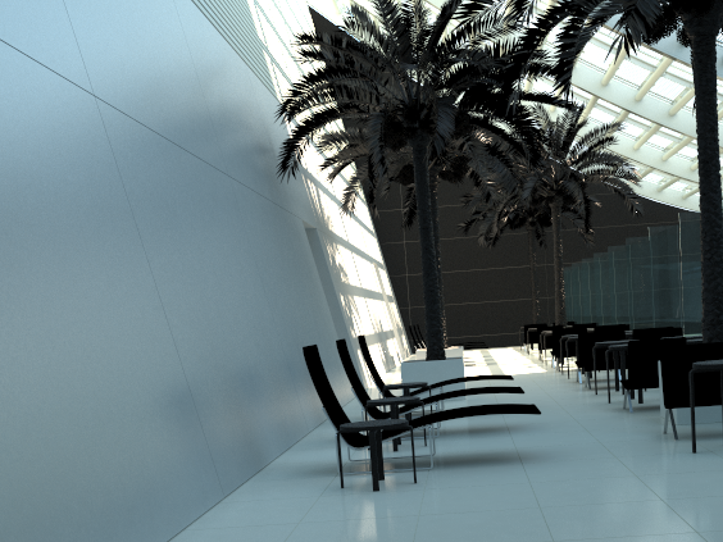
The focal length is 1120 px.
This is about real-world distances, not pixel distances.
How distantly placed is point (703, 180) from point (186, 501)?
713 centimetres

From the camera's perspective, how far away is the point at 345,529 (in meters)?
7.10

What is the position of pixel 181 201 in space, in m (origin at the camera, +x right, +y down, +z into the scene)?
(-1.70, -0.63, 10.96)

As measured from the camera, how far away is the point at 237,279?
12.5m

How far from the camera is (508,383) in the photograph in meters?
20.7

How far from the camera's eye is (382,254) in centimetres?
4302

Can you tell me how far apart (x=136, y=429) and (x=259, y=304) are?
6076 mm

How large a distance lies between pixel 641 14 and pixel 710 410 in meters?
4.05

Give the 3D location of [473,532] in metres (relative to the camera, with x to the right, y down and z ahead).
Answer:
(0.68, 1.59, 6.67)

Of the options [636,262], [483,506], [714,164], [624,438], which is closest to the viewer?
[483,506]

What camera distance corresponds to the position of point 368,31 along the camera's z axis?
17.0m

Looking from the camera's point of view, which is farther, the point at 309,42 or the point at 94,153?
the point at 309,42

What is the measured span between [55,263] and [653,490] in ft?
14.0

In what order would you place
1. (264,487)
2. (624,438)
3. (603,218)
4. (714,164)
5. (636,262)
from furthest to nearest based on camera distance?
(603,218)
(636,262)
(714,164)
(624,438)
(264,487)

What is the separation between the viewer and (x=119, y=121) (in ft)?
31.6

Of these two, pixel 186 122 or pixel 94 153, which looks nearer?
pixel 94 153

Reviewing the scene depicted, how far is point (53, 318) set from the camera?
21.5ft

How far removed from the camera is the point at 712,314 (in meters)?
12.1

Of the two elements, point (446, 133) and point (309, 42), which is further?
point (309, 42)

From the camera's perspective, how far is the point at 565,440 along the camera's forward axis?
36.4 ft

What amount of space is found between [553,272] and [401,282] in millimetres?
5727

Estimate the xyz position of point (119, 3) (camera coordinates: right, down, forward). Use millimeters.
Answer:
(-2239, -2444, 11159)

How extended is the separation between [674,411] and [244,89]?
922cm
